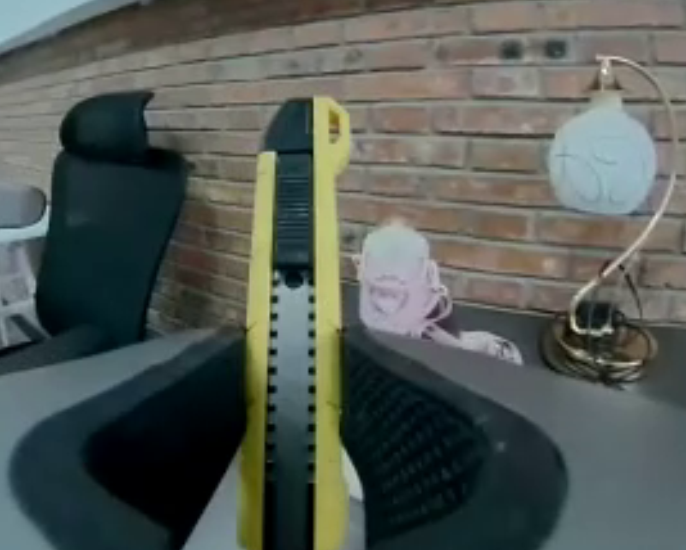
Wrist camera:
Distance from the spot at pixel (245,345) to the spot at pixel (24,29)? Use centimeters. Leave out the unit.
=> 159.4
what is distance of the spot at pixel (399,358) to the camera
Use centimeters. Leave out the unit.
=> 10.0
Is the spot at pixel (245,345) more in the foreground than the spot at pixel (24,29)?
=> Yes.
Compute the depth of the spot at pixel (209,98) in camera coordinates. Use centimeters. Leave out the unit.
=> 81.3
